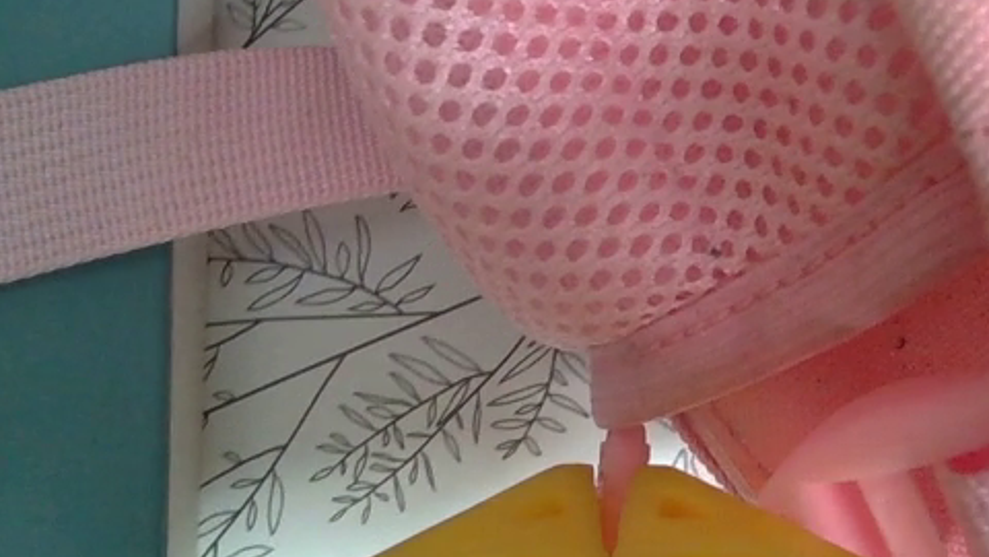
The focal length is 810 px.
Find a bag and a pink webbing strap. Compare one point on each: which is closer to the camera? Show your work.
Bag: at (794, 52), depth ~ 7.0 cm
Pink webbing strap: at (93, 166), depth ~ 10.2 cm
Depths: 7.0 < 10.2
Closer: bag
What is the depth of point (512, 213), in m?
0.08
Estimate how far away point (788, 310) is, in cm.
7.5
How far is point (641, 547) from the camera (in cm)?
7.1
